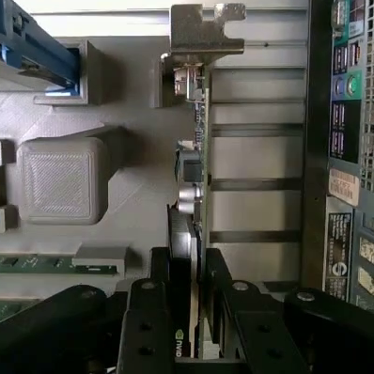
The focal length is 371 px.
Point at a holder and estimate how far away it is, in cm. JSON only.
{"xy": [63, 176], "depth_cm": 12.1}
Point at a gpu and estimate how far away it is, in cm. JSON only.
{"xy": [193, 180], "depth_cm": 14.9}
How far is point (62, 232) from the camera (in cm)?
26.8
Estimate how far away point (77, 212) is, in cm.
12.3
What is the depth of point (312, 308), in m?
0.096
